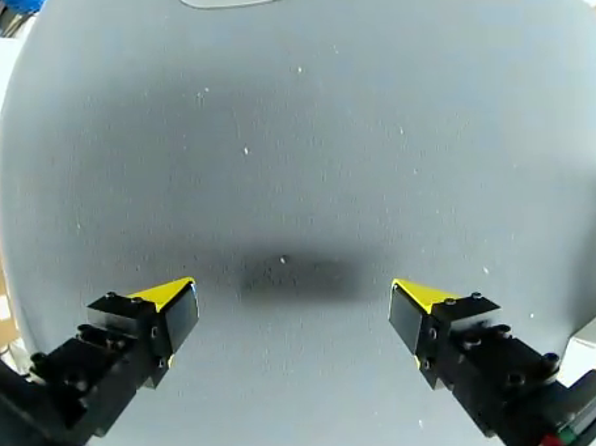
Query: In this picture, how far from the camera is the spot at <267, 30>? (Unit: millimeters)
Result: 114 millimeters
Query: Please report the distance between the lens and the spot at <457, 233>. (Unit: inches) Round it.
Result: 5 inches
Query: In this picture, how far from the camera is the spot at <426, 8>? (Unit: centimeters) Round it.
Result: 12 centimeters
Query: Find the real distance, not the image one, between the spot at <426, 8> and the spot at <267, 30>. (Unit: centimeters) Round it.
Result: 10 centimeters
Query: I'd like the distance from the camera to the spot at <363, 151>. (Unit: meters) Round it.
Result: 0.12 meters
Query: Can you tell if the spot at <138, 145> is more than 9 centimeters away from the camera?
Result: yes
